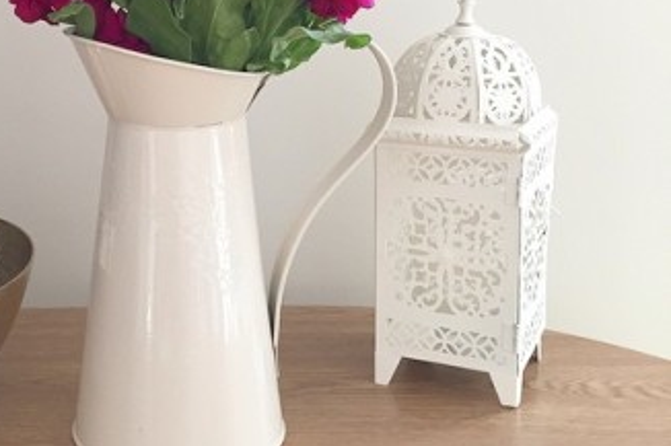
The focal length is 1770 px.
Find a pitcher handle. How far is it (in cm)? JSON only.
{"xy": [330, 190], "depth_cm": 110.9}
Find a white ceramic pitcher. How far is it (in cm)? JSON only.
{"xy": [184, 272], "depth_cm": 102.5}
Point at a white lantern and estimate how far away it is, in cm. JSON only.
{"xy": [466, 206], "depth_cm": 112.1}
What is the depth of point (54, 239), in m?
1.352
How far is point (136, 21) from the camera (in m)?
1.001
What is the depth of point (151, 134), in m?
1.022
